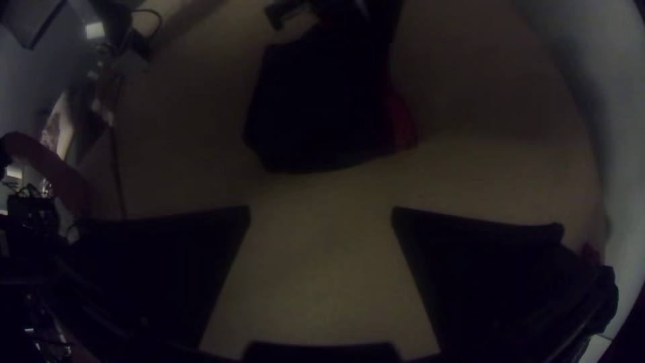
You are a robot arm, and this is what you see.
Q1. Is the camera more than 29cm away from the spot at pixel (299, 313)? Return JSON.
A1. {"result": false}

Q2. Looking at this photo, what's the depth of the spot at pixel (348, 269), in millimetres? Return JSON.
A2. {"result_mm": 216}

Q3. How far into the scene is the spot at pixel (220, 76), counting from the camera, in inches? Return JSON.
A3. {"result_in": 10.9}

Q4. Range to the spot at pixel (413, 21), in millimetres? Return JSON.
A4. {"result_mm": 262}

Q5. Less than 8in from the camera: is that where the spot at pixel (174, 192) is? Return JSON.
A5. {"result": false}

